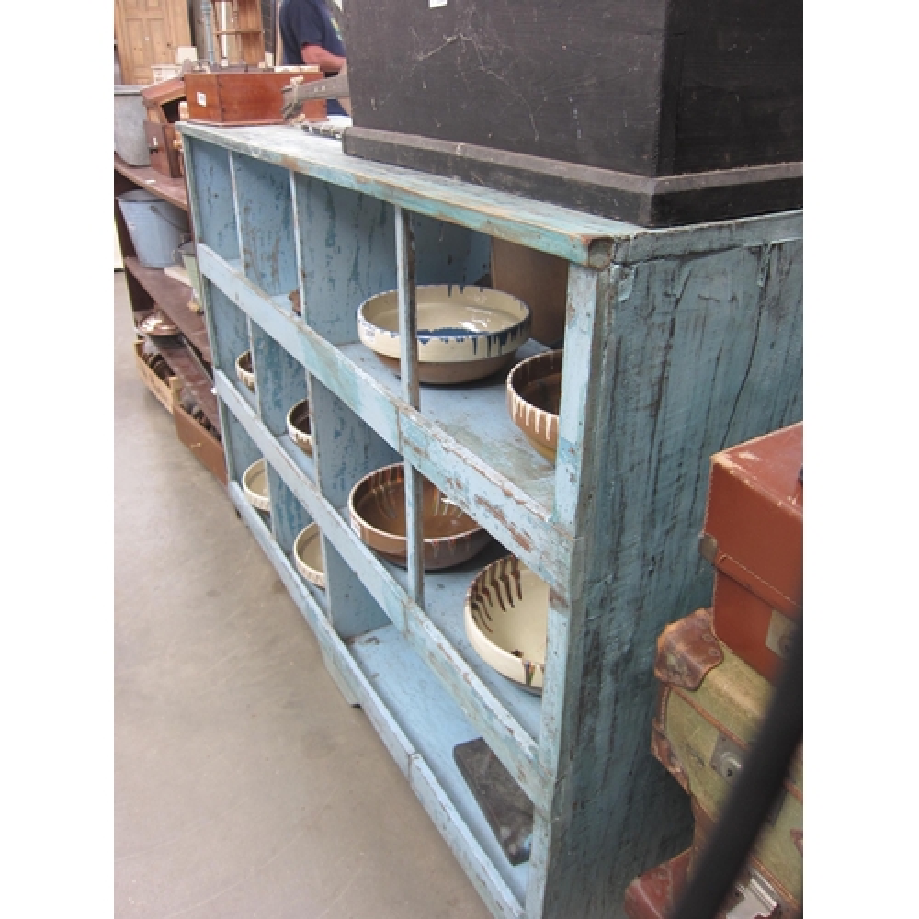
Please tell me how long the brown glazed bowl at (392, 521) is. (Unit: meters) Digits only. 0.33
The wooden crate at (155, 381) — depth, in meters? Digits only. 4.78
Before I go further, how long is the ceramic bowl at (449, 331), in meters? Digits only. 0.34
